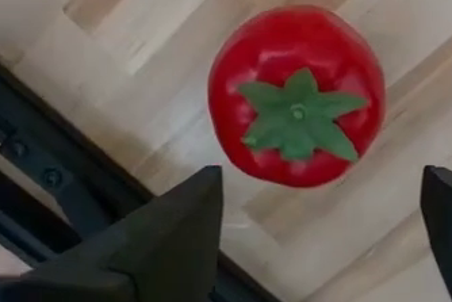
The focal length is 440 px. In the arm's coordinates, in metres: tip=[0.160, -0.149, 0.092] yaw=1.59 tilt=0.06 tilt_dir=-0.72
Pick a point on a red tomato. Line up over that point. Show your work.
Red tomato: pixel (297, 84)
Spot straight below the gripper: (319, 116)
Gap right in the image ≈ -0.008 m
Gap up in the image ≈ 0.011 m
Image right, in the arm's axes = (cos(yaw), sin(yaw)) = (cos(1.59), sin(1.59)) = (-0.019, 1.000)
Image up, in the arm's axes = (-sin(yaw), cos(yaw)) = (-1.000, -0.019)
Move = gap right · image right + gap up · image up = -0.008 · (-0.019, 1.000) + 0.011 · (-1.000, -0.019) = (-0.011, -0.008) m
Target = tip + move = (0.160, -0.149) + (-0.011, -0.008) = (0.149, -0.157) m
Length of the move = √((-0.011)² + (-0.008)²) = 0.014 m
Lined up already (within 0.02 m)? 0.014 < 0.02, so yes
